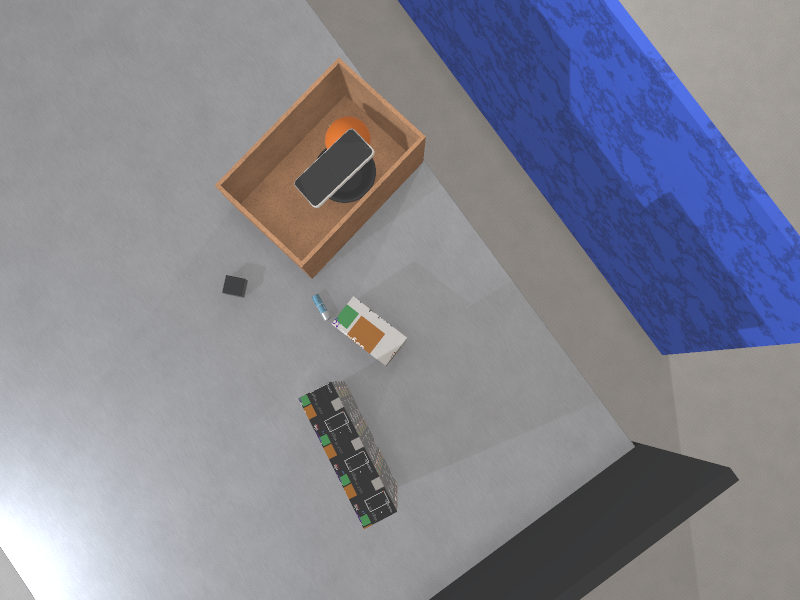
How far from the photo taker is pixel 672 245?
1.800 m

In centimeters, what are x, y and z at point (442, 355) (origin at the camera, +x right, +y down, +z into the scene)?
(7.8, 10.1, 158.2)

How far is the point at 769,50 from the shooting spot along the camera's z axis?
245.0cm

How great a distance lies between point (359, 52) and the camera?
2449 millimetres

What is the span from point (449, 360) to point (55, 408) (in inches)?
28.38

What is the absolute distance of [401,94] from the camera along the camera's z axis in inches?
95.98

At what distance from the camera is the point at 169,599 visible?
5.060 feet

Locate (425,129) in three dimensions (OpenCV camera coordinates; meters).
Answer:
(0.071, -0.478, 2.429)

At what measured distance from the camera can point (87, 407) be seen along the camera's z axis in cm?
157.3

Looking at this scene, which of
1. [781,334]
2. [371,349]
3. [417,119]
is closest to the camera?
[371,349]

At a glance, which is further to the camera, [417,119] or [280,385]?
[417,119]

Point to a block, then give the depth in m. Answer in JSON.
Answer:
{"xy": [235, 286], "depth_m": 1.563}

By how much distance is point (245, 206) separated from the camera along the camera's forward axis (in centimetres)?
160.3

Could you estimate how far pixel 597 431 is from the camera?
1.569 meters

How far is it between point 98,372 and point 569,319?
129.6 cm

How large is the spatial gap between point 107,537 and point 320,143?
0.812 meters

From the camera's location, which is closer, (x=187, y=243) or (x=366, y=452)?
(x=366, y=452)

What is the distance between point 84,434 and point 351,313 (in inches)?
21.14
